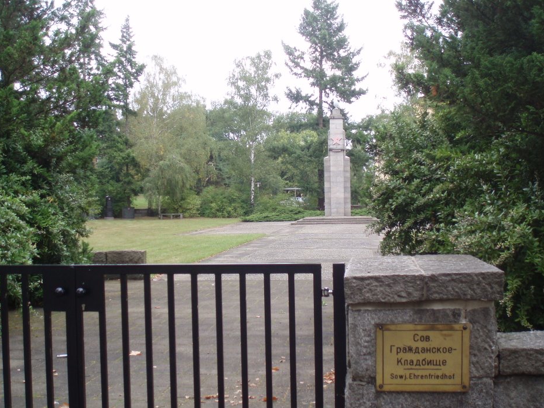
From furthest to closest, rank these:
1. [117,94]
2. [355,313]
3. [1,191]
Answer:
[117,94] → [1,191] → [355,313]

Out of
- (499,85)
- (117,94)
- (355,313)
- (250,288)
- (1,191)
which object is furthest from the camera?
(117,94)

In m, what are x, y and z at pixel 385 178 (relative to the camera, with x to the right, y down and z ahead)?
(1.41, -0.32, 7.14)

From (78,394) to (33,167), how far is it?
214 inches

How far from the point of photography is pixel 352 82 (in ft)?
155

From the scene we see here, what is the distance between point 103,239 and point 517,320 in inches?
859

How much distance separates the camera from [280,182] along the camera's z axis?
4991cm

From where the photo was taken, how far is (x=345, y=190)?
131 ft

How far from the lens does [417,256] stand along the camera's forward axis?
142 inches

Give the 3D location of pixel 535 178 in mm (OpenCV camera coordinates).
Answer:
(2121, -207, 4604)

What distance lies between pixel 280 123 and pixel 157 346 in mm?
45502

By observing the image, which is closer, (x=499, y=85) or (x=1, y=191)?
(x=499, y=85)

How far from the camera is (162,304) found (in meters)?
8.07

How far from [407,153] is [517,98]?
319 cm

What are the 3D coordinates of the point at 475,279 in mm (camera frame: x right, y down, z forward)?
(1023, 379, 2871)

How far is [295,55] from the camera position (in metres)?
48.4

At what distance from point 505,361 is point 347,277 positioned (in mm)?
929

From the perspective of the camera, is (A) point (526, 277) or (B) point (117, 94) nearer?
(A) point (526, 277)

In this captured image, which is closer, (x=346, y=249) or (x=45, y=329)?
(x=45, y=329)

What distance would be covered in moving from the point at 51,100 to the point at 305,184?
4129 centimetres

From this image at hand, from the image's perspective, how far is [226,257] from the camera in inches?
602

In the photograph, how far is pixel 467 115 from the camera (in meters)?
4.14

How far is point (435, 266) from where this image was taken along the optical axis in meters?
3.11
